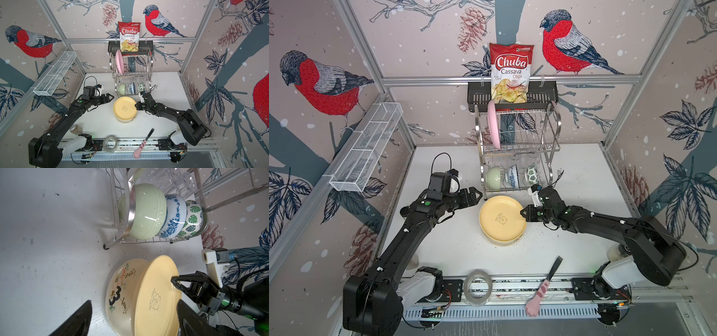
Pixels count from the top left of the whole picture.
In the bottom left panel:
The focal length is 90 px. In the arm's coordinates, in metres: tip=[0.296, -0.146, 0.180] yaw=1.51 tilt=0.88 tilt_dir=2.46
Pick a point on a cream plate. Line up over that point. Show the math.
Cream plate: at (120, 291)
Spot straight below the gripper: (92, 285)
Gap right in the image ~ 0.072 m
Gap up in the image ~ -0.019 m
Image right, in the arm's axes = (cos(yaw), sin(yaw)) = (cos(1.51), sin(1.51)) = (0.061, 0.998)
Image up, in the arm's axes = (-sin(yaw), cos(yaw)) = (-0.998, 0.061)
Move = gap right * image right + gap up * image up = 0.072 * (0.061, 0.998) + (-0.019) * (-0.998, 0.061) = (0.023, 0.071) m
New position = tip + move = (0.296, -0.146) + (0.023, 0.071) = (0.319, -0.075) m
Distance to move = sqrt(0.023**2 + 0.071**2) = 0.075 m
Lined up to begin with (within 0.02 m)? 0.075 >= 0.02, so no
